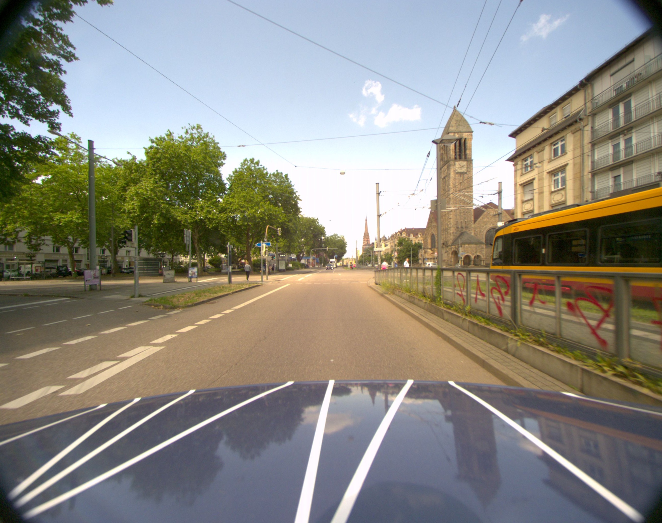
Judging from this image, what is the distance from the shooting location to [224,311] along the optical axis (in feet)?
27.2

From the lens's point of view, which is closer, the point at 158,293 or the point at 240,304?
the point at 240,304

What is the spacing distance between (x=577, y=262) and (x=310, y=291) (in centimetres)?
1229

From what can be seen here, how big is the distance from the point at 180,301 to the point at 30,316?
14.9 ft

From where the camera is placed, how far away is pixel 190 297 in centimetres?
1129

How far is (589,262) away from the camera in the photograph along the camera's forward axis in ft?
25.9

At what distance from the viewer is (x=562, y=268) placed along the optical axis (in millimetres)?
8596

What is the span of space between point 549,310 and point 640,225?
3152 mm

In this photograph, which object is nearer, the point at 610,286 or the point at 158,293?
the point at 610,286

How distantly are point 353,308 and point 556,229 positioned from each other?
835cm

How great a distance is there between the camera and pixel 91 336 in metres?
5.73

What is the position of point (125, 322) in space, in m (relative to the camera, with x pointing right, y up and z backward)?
(-6.27, -1.78, -7.04)

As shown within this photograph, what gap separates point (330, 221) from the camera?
4457 cm

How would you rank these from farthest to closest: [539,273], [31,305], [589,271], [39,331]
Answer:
[31,305], [539,273], [589,271], [39,331]

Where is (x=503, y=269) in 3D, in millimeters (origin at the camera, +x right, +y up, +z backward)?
(8735, -277, -11902)

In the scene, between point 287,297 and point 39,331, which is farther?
point 287,297

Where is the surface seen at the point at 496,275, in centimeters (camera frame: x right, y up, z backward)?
(889, -62, -1257)

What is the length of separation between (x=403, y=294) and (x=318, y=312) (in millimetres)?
3307

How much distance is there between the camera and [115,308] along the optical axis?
9.29 meters

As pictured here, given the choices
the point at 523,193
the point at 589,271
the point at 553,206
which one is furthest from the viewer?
the point at 523,193

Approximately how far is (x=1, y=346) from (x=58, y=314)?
4369 mm

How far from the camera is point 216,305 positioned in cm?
977

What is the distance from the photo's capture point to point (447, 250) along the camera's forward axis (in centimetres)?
7266
